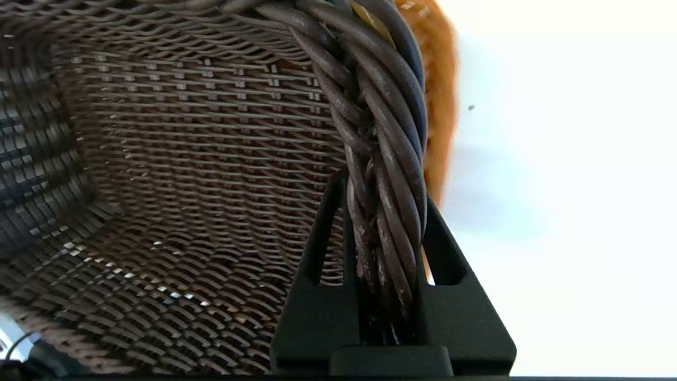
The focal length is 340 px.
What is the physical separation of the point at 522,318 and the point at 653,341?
79mm

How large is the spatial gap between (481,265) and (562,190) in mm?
79

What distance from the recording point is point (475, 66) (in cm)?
21.7

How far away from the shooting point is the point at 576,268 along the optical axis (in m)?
0.236

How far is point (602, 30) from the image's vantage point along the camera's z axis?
0.617 feet

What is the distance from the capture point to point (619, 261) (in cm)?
22.5

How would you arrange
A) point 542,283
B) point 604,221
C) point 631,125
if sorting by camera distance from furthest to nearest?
point 542,283 > point 604,221 > point 631,125

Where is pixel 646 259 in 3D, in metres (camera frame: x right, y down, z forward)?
(0.198, 0.043, 0.218)

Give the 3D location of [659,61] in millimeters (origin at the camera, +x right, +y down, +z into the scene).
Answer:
(173, -71, 184)

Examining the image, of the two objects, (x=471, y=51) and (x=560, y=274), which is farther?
(x=560, y=274)

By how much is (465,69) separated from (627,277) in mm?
176

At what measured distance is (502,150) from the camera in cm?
22.8

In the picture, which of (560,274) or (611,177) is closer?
(611,177)

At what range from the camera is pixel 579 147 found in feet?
0.692

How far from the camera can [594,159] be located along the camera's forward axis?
210 mm

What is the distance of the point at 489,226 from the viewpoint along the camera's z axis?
24.9cm

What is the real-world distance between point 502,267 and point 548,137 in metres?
0.100

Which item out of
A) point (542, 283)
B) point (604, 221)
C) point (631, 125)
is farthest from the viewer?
point (542, 283)

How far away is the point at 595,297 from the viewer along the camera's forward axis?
23.8cm

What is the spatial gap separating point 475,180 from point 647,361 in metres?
0.175

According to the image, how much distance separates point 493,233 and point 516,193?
0.034 meters

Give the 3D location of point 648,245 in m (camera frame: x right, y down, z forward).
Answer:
(0.196, 0.033, 0.215)

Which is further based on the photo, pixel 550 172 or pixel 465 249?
pixel 465 249
